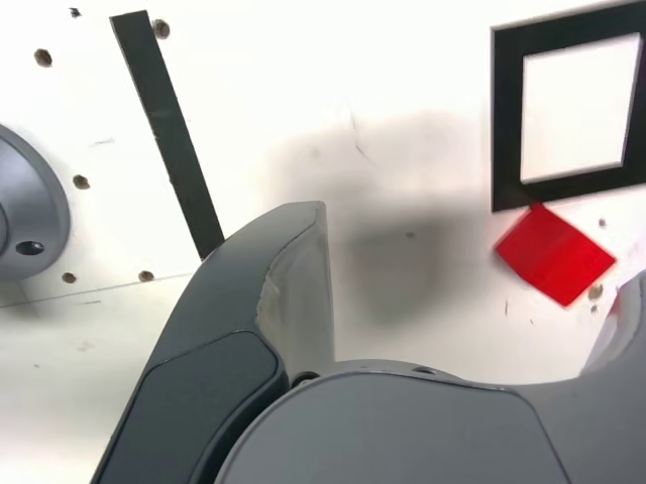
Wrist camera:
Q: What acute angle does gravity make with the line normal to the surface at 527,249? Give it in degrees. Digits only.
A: 88
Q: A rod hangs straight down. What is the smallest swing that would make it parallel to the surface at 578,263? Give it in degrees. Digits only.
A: 86
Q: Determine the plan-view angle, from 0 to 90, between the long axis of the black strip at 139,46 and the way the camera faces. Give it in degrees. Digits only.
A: 7
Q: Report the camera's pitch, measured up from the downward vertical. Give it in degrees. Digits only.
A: 26
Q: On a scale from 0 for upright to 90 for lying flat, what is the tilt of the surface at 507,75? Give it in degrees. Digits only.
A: 89
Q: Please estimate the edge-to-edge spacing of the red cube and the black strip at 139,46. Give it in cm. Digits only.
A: 17.6
